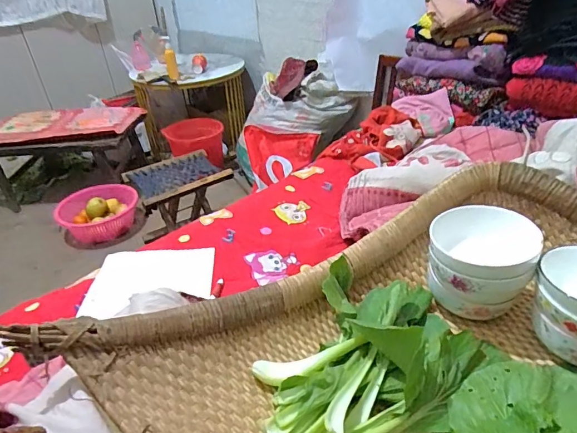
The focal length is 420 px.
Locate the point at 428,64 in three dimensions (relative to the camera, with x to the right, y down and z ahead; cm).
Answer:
(41.8, -45.2, 125.4)

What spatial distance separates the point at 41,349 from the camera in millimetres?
381

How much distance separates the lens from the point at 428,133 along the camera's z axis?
1131 millimetres

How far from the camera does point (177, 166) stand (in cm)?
151.8

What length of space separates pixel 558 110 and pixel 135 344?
1067 mm

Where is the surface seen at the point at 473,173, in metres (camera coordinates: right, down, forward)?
(0.284, -0.066, 0.647)

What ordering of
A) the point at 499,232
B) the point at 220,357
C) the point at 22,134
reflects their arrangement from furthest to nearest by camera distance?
the point at 22,134 → the point at 499,232 → the point at 220,357

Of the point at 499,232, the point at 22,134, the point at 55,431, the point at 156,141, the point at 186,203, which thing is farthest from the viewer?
the point at 156,141

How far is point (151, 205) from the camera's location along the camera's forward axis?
134.3 centimetres

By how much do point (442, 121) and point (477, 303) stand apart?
2.463 feet

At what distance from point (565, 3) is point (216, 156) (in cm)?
150.2

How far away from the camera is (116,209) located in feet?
5.748

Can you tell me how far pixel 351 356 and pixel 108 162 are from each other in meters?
2.021

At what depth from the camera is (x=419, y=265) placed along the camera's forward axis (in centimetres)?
63.4

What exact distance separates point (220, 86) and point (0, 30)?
1218mm

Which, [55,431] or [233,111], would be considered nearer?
[55,431]

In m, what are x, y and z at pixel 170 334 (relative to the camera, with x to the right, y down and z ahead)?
(-0.125, 0.126, 0.448)

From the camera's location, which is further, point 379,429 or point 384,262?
point 384,262

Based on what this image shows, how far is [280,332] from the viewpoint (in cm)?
52.3

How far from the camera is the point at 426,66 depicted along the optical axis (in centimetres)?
125.8

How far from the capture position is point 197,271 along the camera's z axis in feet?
2.508

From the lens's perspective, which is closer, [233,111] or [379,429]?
[379,429]

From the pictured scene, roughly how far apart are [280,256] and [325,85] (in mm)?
1211
